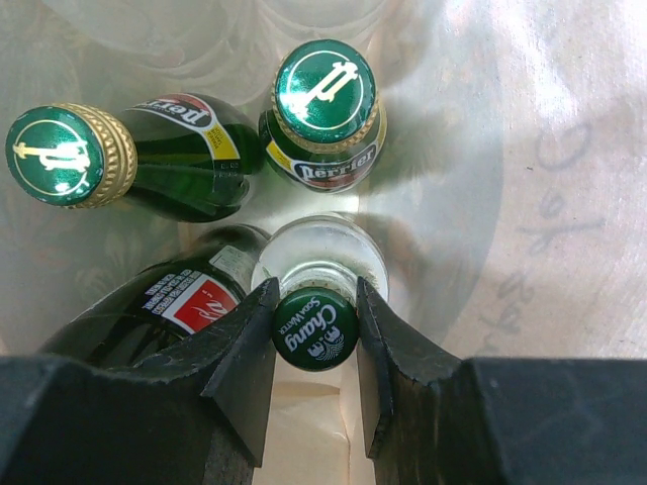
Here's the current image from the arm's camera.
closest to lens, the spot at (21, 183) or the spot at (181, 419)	The spot at (181, 419)
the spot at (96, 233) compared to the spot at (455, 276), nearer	The spot at (455, 276)
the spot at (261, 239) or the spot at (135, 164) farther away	The spot at (261, 239)
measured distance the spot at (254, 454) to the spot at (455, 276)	8.7 cm
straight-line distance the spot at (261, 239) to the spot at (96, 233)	9.1 cm
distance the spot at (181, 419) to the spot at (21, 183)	8.3 cm
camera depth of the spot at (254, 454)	10.7 cm
